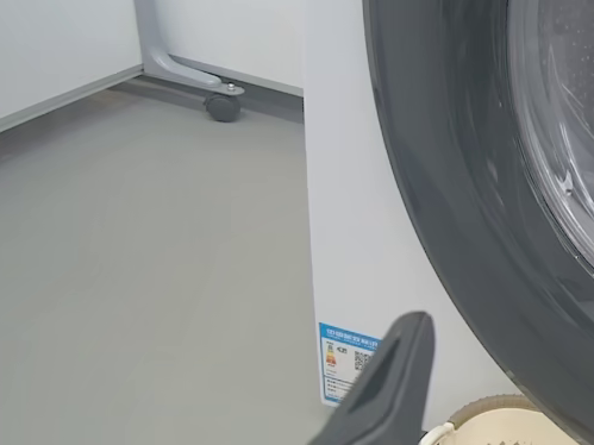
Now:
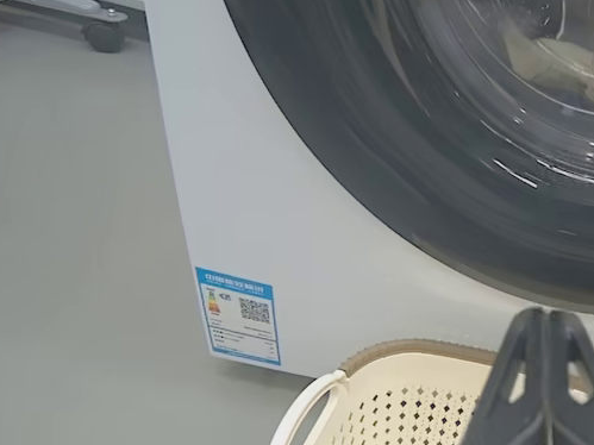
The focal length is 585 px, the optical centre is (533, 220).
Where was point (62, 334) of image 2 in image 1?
[190, 379]
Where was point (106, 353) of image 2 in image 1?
[228, 398]
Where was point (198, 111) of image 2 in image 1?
[338, 186]
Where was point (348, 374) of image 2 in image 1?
[455, 426]
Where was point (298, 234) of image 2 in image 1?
[413, 295]
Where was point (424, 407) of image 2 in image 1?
out of view
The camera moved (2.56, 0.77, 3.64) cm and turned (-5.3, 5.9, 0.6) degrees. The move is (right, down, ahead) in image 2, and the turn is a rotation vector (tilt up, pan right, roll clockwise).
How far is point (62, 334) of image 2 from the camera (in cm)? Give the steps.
In image 1: (190, 379)
Lens distortion: too large to triangulate
Estimated depth: about 50.1 cm
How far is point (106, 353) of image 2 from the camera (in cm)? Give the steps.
In image 1: (228, 398)
Lens distortion: too large to triangulate
Estimated depth: about 50.0 cm
